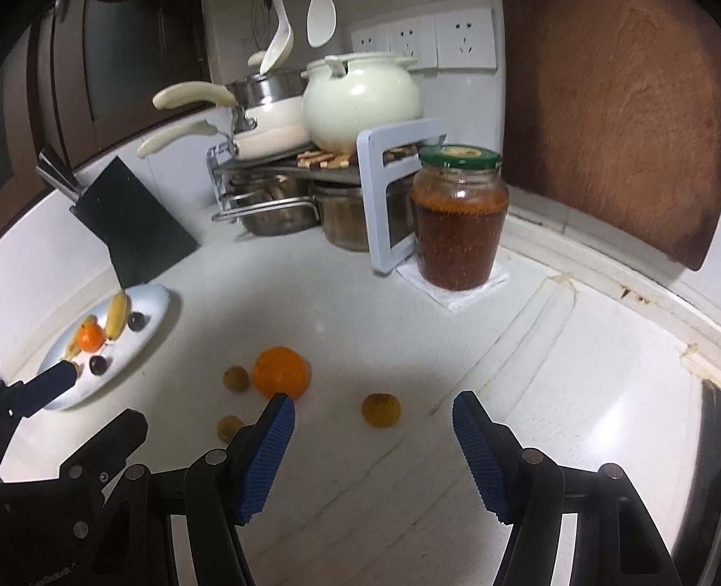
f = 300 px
Question: Would you say pixel (433, 65) is behind the large orange seen at (281, 372), depth-wise, from the camera's view? Reply YES or NO.
Answer: YES

Question: Tell me the depth offset from pixel (495, 368) to pixel (493, 133).
Answer: 0.088 meters

Question: Pixel (364, 323) — depth?
Answer: 0.302 meters

